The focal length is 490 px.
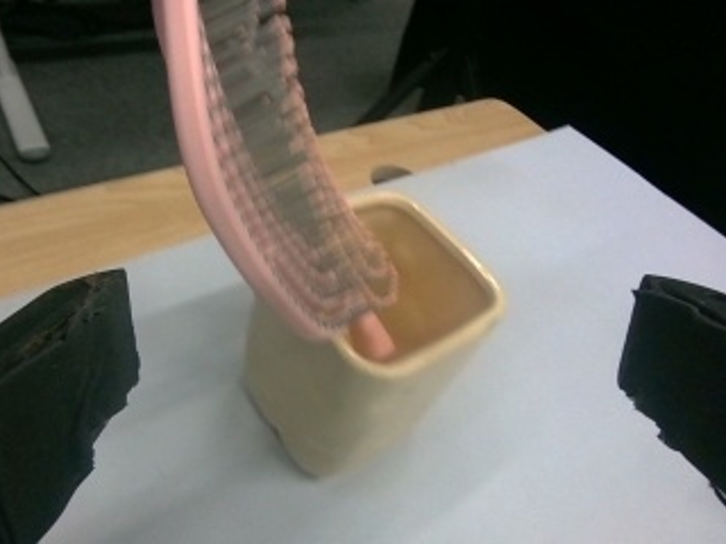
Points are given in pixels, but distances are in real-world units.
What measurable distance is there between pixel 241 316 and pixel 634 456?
0.25 metres

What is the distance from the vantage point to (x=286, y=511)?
0.755 ft

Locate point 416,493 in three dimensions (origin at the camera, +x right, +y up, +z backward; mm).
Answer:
(27, -113, -253)

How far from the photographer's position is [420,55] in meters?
1.47

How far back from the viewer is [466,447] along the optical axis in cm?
27.7

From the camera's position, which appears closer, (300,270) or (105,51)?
(300,270)

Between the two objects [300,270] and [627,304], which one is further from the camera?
[627,304]

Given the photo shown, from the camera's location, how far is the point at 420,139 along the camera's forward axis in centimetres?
51.4

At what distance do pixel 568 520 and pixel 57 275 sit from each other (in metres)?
0.33

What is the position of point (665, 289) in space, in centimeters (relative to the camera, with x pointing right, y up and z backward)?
(4.8, -0.3, -8.1)

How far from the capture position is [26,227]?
1.046ft

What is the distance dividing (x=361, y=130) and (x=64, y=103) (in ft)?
3.99

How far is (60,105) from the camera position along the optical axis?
1306 mm

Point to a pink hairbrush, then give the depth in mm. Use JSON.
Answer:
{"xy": [264, 171], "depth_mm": 117}

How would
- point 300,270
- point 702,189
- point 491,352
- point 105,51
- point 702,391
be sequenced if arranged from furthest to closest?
1. point 105,51
2. point 702,189
3. point 491,352
4. point 300,270
5. point 702,391

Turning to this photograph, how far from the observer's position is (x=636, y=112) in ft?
3.50

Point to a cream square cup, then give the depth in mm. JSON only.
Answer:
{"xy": [373, 366], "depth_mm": 165}

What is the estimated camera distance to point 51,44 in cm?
147.8

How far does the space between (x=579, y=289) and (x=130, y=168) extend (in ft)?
3.80
